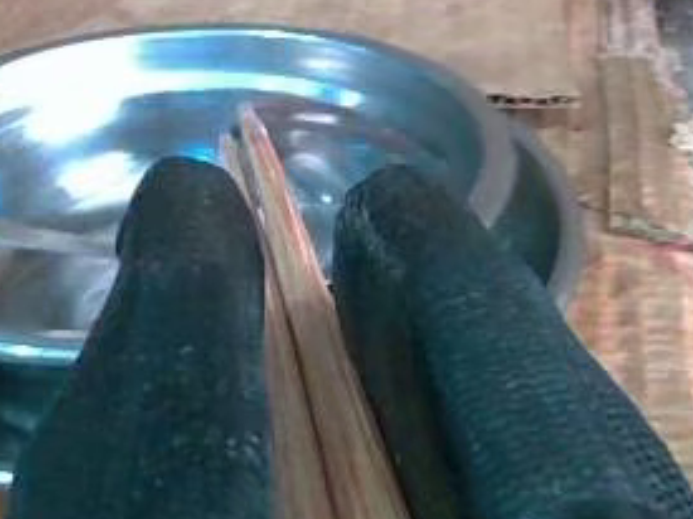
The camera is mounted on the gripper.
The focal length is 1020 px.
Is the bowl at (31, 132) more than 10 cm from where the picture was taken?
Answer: yes
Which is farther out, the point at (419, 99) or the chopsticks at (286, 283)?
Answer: the point at (419, 99)
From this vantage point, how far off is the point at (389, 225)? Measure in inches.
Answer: 3.3 in
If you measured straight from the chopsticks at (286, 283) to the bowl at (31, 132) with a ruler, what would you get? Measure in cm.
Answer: 16.1 cm
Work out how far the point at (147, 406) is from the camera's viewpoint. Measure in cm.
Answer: 6.4 cm
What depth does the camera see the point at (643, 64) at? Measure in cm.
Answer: 34.0 cm
